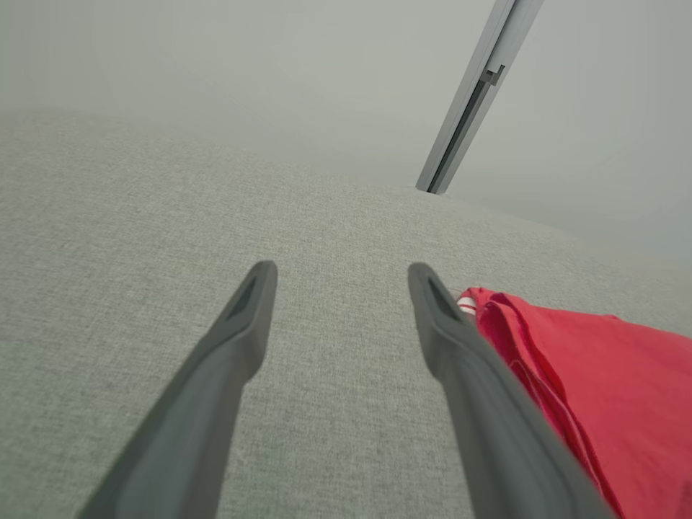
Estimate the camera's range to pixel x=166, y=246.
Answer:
0.231 meters, roughly.
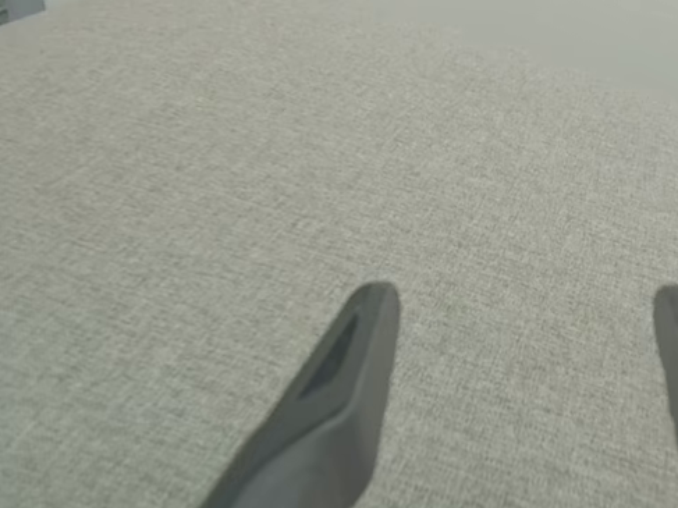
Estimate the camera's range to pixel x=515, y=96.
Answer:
0.325 meters, roughly.
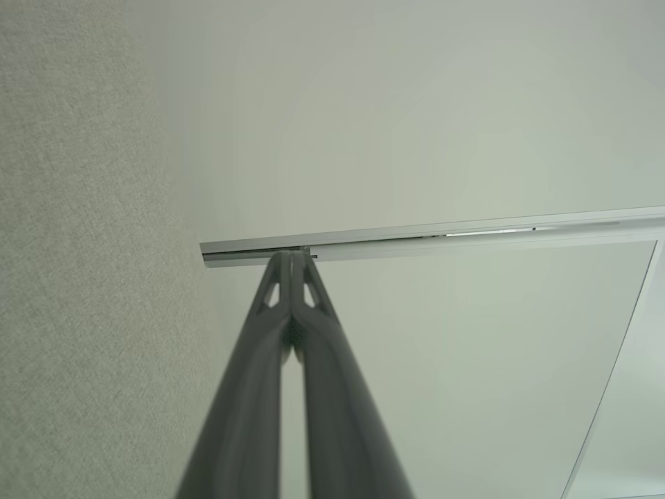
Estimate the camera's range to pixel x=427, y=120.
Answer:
0.628 meters, roughly.
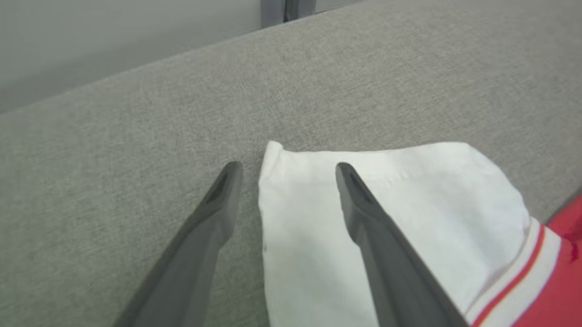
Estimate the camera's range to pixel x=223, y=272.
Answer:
0.121 meters, roughly.
